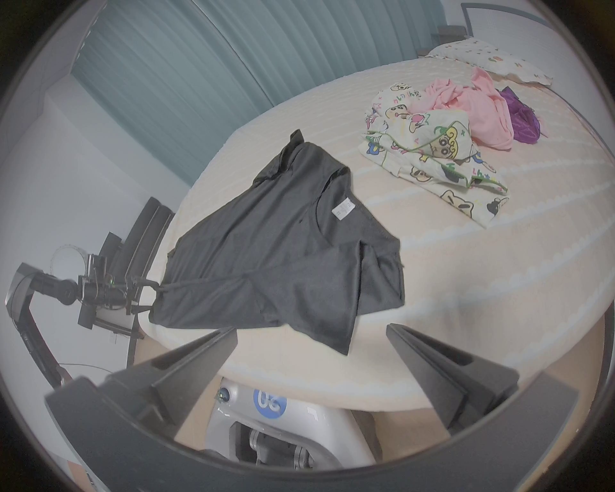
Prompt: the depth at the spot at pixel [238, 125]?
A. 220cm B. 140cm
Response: B

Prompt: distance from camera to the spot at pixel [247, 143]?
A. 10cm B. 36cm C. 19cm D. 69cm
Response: D

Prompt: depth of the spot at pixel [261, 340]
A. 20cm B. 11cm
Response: A

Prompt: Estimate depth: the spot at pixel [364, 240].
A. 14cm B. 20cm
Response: B

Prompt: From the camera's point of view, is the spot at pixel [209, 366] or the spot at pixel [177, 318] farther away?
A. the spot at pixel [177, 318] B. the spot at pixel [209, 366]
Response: A

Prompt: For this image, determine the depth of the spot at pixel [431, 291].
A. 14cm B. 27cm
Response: A

